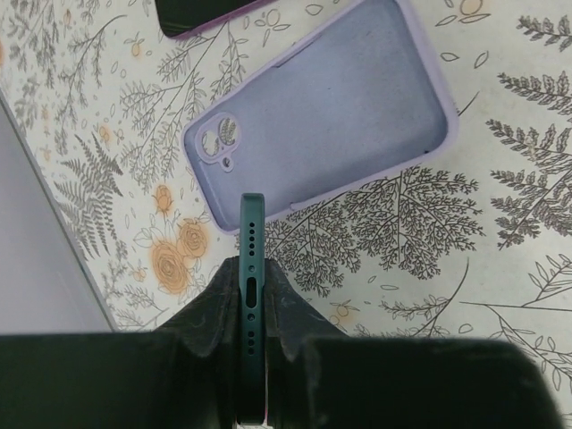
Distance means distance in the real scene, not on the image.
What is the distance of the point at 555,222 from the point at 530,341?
0.178 ft

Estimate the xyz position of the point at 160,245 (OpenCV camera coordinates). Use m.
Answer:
(-0.100, 0.024, 0.298)

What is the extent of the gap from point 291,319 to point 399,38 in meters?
0.14

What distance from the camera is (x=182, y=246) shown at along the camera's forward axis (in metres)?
0.28

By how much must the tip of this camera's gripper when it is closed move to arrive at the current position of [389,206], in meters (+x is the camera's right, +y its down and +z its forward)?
(0.063, -0.024, 0.044)

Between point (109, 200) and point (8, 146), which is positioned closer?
point (109, 200)

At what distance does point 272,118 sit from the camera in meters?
0.22

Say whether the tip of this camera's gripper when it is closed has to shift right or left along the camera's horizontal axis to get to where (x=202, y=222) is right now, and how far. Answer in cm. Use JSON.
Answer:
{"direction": "left", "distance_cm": 4.6}

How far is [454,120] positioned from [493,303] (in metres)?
0.08

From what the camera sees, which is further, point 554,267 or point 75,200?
point 75,200

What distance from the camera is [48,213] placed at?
466 mm

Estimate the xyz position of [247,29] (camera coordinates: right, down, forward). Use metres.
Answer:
(-0.022, -0.102, 0.212)

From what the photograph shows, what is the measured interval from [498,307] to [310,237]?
0.317 feet

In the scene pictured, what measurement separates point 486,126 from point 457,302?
81 millimetres

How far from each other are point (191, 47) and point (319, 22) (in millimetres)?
89

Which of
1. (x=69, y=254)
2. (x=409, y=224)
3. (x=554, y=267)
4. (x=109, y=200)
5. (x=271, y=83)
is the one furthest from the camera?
(x=69, y=254)

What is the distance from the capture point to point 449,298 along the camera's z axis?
7.39 inches

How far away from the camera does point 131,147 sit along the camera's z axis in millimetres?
290

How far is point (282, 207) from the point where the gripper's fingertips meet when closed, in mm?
83

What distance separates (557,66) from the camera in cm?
14.7

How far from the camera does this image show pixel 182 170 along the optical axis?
0.27 m

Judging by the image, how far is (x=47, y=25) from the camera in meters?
0.31

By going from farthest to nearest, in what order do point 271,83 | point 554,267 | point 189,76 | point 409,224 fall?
point 189,76 → point 271,83 → point 409,224 → point 554,267

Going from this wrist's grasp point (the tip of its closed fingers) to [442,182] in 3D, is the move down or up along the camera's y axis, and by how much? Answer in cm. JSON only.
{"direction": "up", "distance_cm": 3.5}

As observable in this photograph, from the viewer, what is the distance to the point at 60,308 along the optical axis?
0.43 metres

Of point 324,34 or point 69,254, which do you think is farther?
point 69,254

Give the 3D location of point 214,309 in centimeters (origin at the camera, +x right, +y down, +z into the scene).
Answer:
(-1.7, 2.3, 9.2)
